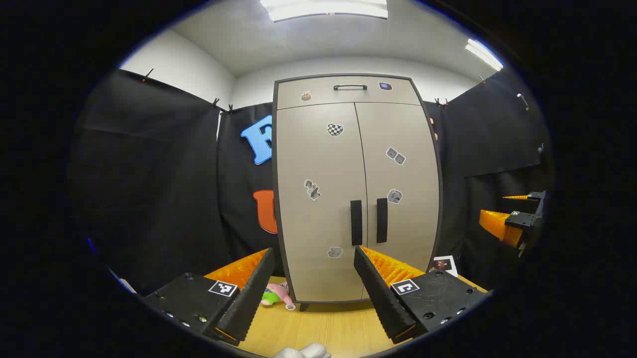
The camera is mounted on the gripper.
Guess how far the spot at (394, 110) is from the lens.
~0.443 meters.
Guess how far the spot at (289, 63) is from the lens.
~1.455 meters.
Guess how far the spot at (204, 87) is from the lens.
~1.017 meters.
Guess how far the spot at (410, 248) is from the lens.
~0.395 meters.
